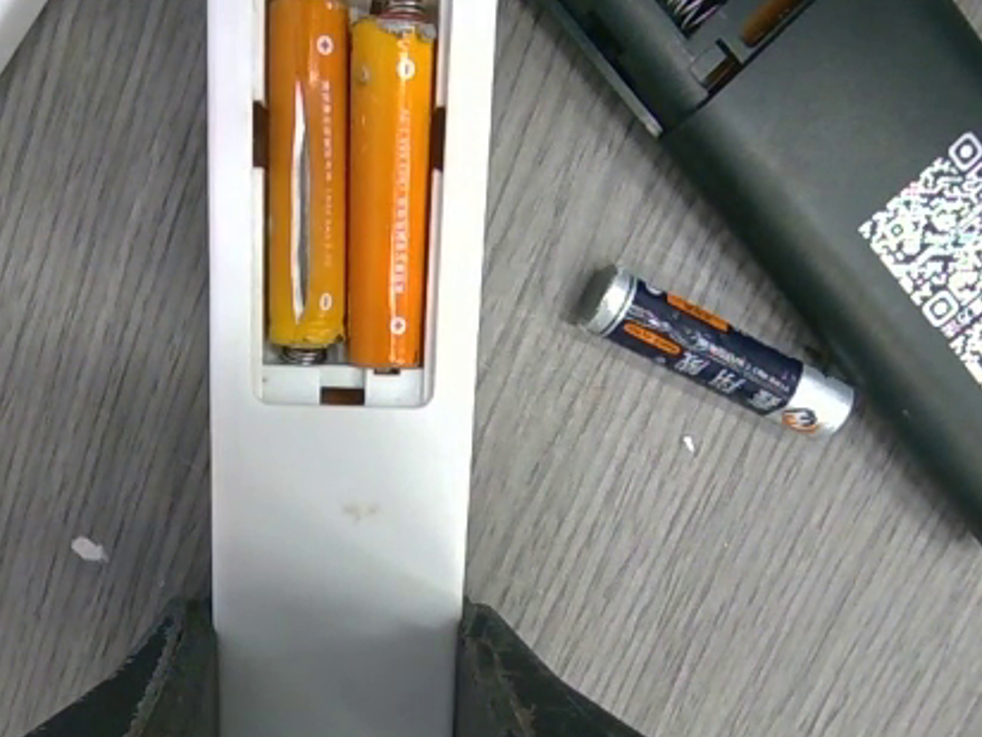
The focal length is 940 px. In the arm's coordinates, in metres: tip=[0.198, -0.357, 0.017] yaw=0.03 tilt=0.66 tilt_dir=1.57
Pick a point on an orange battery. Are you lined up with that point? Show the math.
Orange battery: pixel (306, 25)
Where the gripper would land if it went straight down: (338, 620)
Error right in the picture ≈ -0.004 m
Error up in the picture ≈ 0.082 m
Picture right, in the arm's axes = (cos(yaw), sin(yaw)) = (cos(0.03), sin(0.03)) = (1.000, 0.030)
Picture up, in the arm's axes = (-sin(yaw), cos(yaw)) = (-0.030, 1.000)
Move = error right × picture right + error up × picture up = -0.004 × (1.000, 0.030) + 0.082 × (-0.030, 1.000) = (-0.006, 0.082) m
Target = tip + move = (0.198, -0.357) + (-0.006, 0.082) = (0.192, -0.275) m
Distance to move = √((-0.006)² + 0.082²) = 0.082 m
Lined up (within 0.02 m)? 0.082 ≥ 0.02, so no
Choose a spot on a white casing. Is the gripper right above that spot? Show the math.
White casing: pixel (339, 499)
Where the gripper would land if it went straight down: (338, 620)
Error right in the picture ≈ 0.000 m
Error up in the picture ≈ 0.024 m
Picture right, in the arm's axes = (cos(yaw), sin(yaw)) = (cos(0.03), sin(0.03)) = (1.000, 0.030)
Picture up, in the arm's axes = (-sin(yaw), cos(yaw)) = (-0.030, 1.000)
Move = error right × picture right + error up × picture up = 0.000 × (1.000, 0.030) + 0.024 × (-0.030, 1.000) = (-0.001, 0.024) m
Target = tip + move = (0.198, -0.357) + (-0.001, 0.024) = (0.197, -0.333) m
Distance to move = √((-0.001)² + 0.024²) = 0.024 m
Lined up (within 0.02 m)? 0.024 ≥ 0.02, so no
